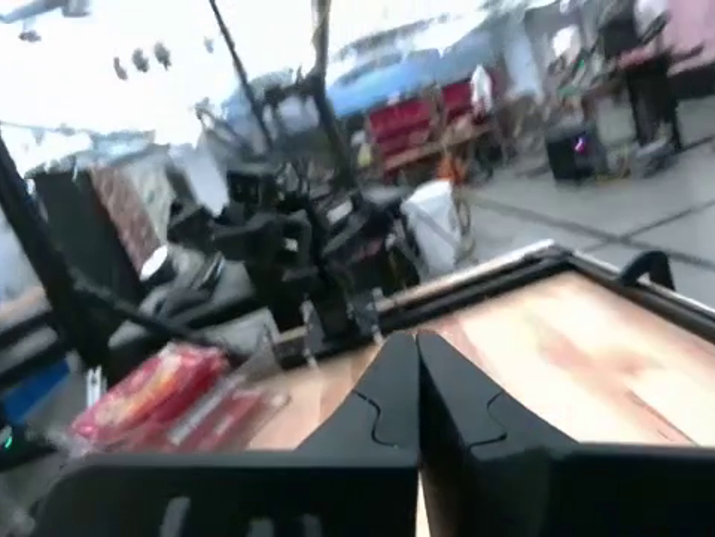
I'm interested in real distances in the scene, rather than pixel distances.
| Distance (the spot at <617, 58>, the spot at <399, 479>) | 17.5 ft |
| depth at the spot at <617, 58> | 14.4 ft |
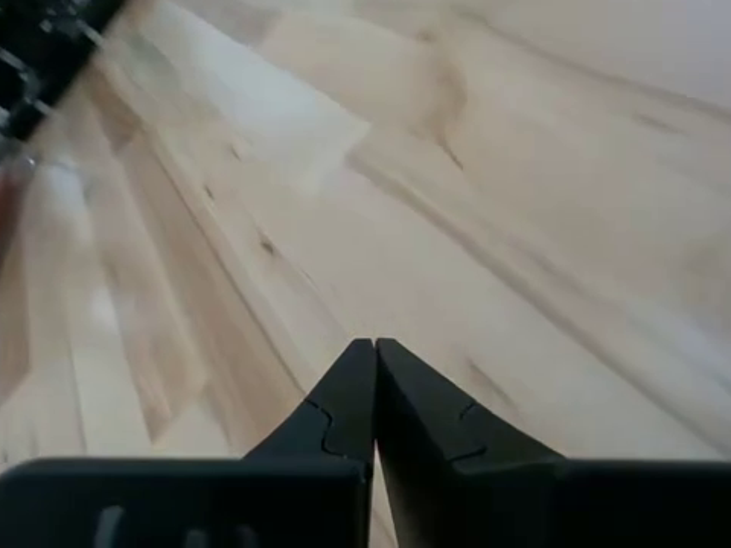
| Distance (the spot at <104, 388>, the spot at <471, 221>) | 0.7 ft |
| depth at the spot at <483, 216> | 0.6 ft |
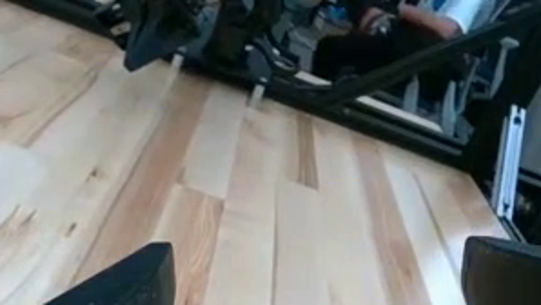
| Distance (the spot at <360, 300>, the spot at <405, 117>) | 1.5 ft |
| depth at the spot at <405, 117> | 2.9 ft |
